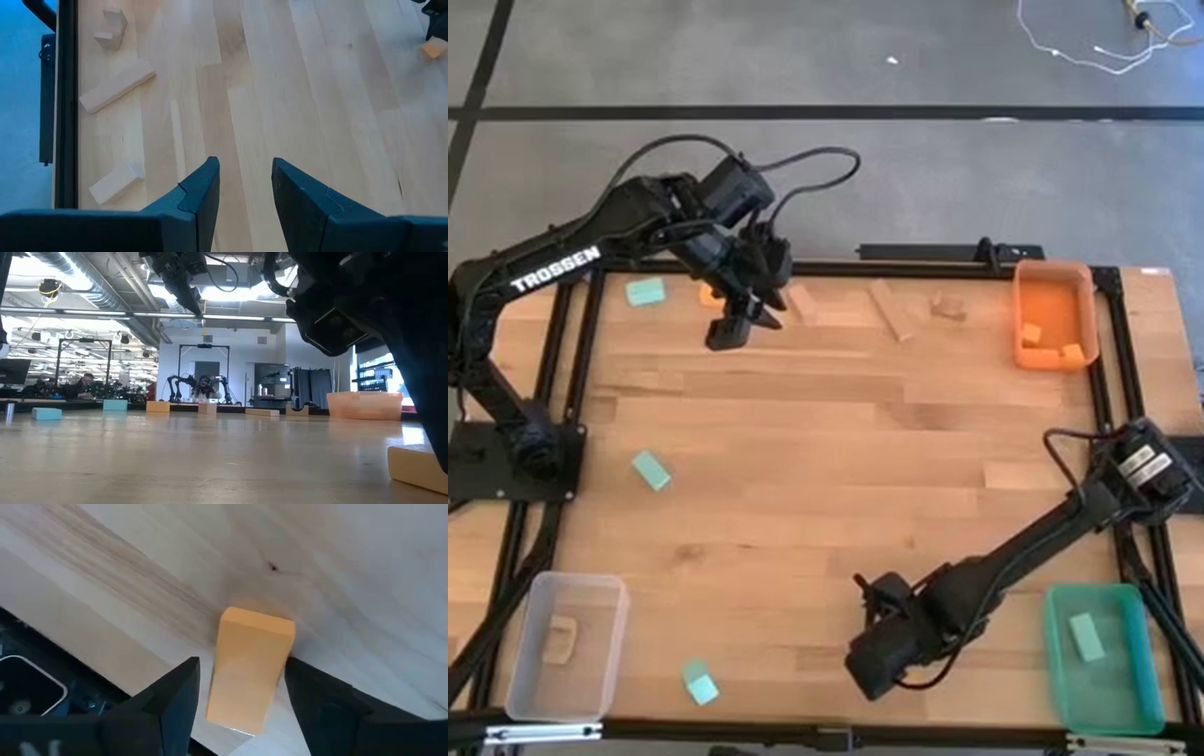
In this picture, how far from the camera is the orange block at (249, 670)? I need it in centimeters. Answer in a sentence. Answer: The orange block at (249, 670) has a depth from the camera of 10.0 cm.
